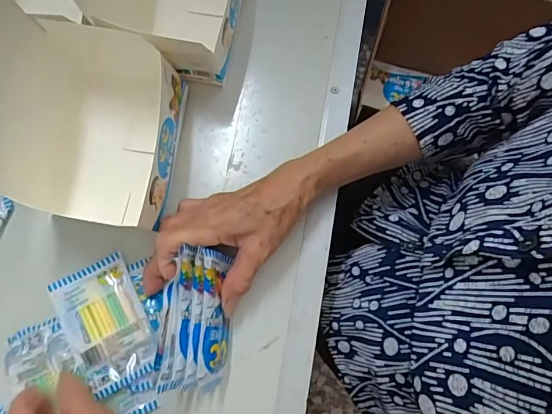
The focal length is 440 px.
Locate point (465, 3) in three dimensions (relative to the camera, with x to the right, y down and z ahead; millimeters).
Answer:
(305, -329, 688)

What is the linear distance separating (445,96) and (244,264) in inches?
8.54

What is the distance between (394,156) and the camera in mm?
374

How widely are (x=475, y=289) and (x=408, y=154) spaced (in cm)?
13.2

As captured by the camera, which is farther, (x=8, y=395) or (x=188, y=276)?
(x=8, y=395)

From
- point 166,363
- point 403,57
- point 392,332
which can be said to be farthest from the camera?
point 403,57

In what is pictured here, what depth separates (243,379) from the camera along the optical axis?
0.38 metres

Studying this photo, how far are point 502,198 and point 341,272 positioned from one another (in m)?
0.22

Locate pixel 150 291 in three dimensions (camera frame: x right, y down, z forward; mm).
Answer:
(-106, 70, 371)

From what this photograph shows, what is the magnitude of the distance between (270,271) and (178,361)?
0.355ft

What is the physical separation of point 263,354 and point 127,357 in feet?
0.37

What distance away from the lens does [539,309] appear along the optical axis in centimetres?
23.9

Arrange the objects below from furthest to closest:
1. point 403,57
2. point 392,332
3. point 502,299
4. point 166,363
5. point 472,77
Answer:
point 403,57, point 392,332, point 472,77, point 166,363, point 502,299

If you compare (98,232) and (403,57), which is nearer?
(98,232)

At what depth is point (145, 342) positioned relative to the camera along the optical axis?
1.209 feet

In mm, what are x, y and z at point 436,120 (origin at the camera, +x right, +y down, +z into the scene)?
(134, -73, 362)

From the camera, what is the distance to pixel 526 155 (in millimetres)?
309

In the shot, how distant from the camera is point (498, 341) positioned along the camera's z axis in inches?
10.12

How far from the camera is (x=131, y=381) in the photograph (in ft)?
1.19

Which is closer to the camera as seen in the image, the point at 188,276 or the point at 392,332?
the point at 188,276

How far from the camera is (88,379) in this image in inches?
14.11

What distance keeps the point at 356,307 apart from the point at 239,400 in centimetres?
14.8

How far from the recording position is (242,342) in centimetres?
38.0
